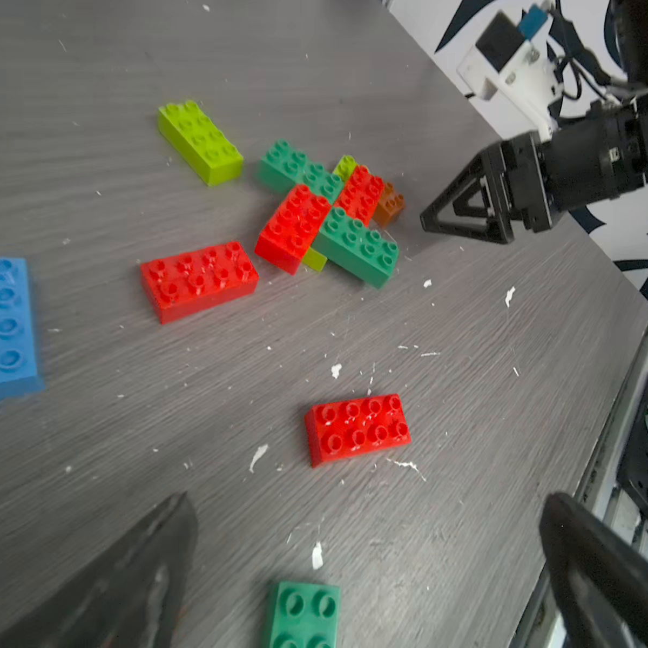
> Does a 6 centimeters opening suffice to grasp the lime brick near column 188, row 129 across its width? Return a boolean.
True
